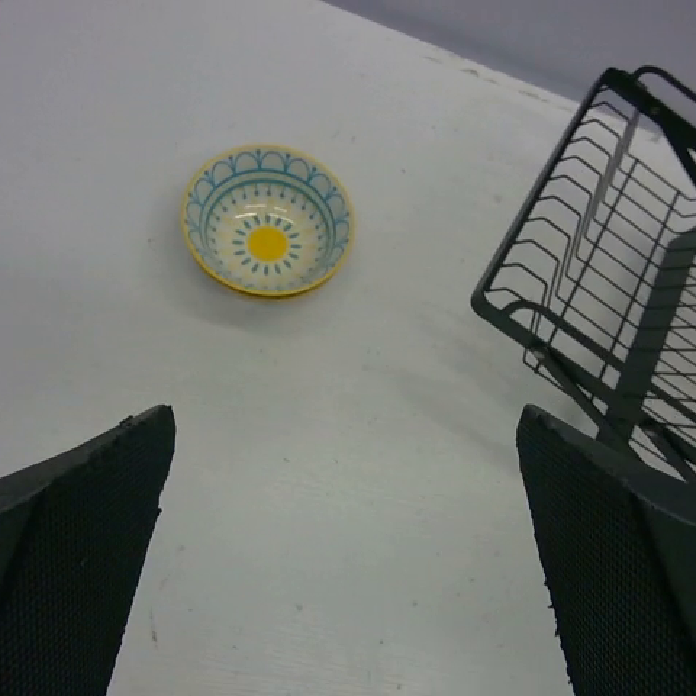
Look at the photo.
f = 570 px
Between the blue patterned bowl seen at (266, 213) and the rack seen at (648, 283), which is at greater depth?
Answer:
rack
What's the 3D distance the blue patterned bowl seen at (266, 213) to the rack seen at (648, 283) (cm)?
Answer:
38.1
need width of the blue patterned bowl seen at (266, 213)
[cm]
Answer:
12.2
